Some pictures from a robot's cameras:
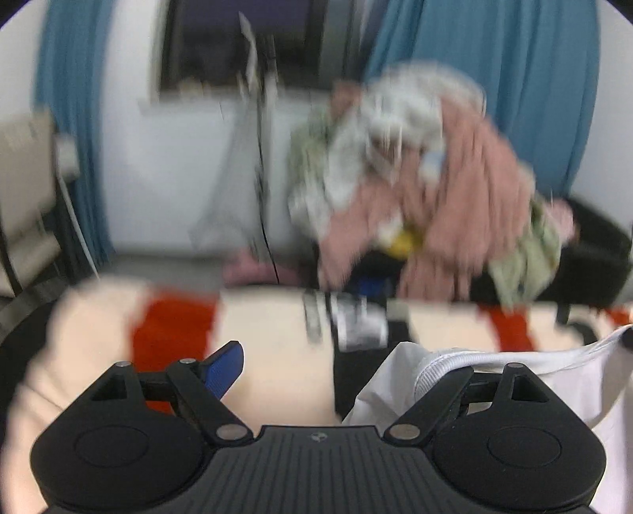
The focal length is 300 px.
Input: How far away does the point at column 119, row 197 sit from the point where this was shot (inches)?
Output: The depth is 46.6 inches.
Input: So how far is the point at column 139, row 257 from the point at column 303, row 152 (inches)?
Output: The distance is about 41.1 inches.
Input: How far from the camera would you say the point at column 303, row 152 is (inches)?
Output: Around 37.1 inches.
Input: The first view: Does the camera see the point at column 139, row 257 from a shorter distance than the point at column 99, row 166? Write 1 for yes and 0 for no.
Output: 0
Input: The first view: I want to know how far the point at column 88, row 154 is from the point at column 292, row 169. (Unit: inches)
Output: That's roughly 41.5 inches.
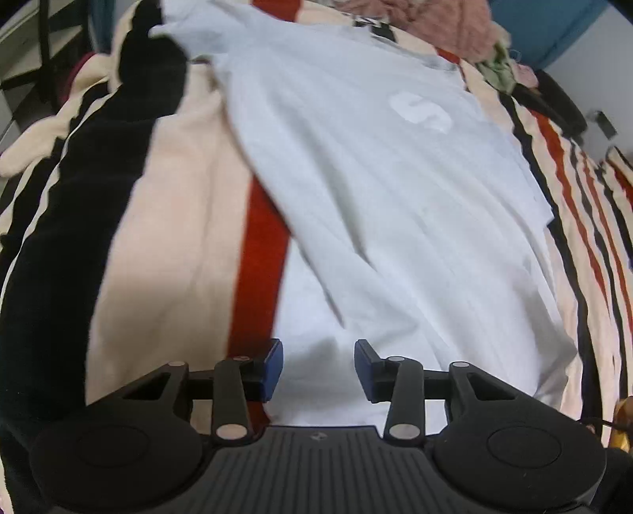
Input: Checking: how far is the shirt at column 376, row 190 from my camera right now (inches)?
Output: Approximately 10.0 inches.
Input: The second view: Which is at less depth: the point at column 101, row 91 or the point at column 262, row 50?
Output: The closer one is the point at column 101, row 91.
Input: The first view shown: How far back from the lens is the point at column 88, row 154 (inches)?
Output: 40.4 inches or so.
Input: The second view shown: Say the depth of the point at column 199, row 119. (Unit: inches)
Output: About 8.3 inches from the camera.
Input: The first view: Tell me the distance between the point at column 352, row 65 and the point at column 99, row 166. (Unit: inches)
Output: I get 51.5 inches.
